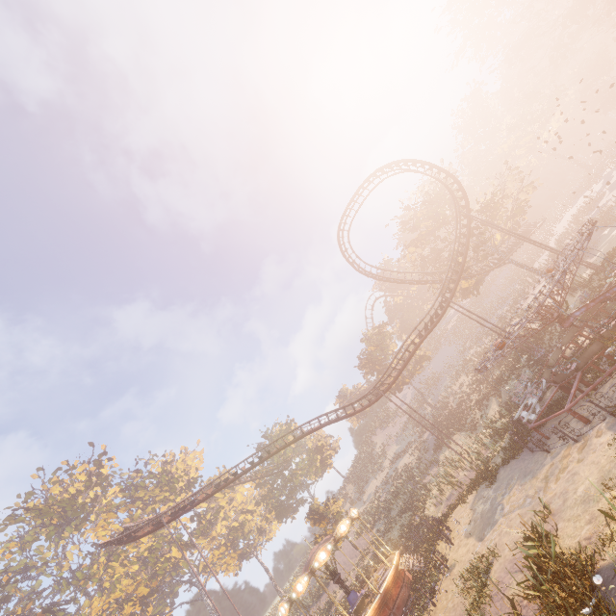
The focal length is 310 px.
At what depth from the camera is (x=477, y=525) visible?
15.8m

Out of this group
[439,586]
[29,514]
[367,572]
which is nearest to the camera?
[439,586]

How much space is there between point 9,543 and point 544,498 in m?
61.4

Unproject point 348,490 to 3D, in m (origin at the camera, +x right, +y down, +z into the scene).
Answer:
(8.28, 36.94, 62.38)

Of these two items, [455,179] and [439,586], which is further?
[455,179]

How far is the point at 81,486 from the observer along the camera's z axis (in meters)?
48.3

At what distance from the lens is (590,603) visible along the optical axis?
649cm

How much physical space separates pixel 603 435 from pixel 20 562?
64.4 m

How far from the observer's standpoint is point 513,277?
189 feet

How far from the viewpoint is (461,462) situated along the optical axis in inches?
1053

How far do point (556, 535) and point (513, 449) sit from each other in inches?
416

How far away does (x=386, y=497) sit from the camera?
1609 inches

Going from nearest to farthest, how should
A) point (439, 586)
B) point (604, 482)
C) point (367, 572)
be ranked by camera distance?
point (604, 482), point (439, 586), point (367, 572)

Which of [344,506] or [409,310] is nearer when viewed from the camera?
[344,506]

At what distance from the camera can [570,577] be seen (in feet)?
24.8

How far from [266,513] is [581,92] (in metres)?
89.6

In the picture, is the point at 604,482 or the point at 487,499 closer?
the point at 604,482

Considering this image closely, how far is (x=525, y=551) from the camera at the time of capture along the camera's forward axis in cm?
906

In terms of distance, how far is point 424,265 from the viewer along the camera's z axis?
43531 mm

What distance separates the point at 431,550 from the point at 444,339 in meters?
62.0

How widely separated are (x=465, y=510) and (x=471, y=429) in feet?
48.9

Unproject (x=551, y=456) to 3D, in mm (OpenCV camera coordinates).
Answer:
(10739, 6571, 13609)

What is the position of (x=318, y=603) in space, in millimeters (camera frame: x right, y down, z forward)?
(1194, 34840, 36375)
